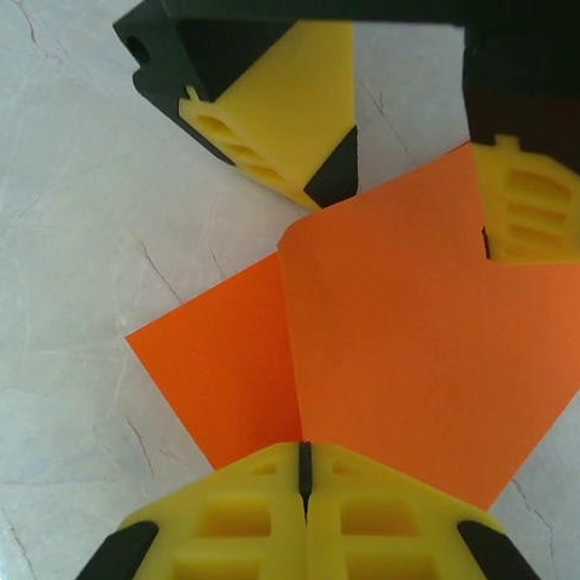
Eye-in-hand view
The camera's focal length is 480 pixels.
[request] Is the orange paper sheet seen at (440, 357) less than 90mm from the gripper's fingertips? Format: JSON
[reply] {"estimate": true}
